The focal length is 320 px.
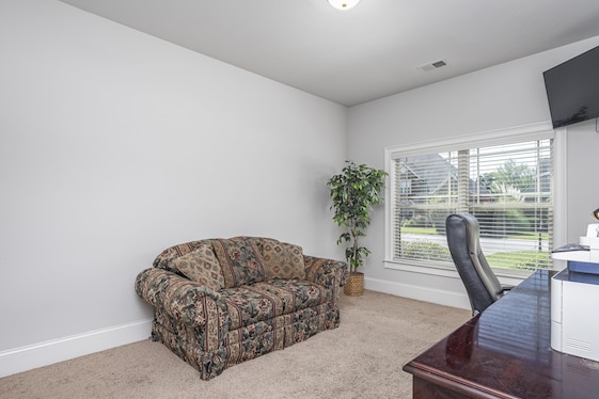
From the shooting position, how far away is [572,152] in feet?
9.99

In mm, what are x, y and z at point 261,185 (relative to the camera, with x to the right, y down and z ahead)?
(-458, -168, 3869)

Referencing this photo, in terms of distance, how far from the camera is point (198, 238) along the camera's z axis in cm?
331

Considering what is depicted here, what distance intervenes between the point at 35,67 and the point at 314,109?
3.03 meters

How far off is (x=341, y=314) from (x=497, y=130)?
2.66 m

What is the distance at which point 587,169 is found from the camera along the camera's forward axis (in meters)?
2.95

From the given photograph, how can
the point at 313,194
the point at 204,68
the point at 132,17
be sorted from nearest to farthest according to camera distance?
the point at 132,17 < the point at 204,68 < the point at 313,194

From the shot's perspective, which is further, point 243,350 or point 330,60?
point 330,60

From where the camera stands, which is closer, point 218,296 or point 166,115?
point 218,296

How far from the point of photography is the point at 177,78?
3.22m

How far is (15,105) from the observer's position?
2.39 m

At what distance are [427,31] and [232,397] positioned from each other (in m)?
3.27

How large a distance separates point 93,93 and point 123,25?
700mm

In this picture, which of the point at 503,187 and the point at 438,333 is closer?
the point at 438,333

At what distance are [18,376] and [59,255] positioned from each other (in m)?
0.85

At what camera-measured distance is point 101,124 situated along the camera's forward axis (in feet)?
9.05

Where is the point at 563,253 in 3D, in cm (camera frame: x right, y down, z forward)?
(84, 17, 99)

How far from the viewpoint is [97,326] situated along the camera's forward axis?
2671 millimetres

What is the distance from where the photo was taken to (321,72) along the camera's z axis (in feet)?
12.4

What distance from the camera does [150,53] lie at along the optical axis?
3.05m

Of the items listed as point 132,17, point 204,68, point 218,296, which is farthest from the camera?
point 204,68

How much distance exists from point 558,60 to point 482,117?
814 millimetres

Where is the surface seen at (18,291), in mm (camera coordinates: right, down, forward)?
(-2034, 673, 2348)
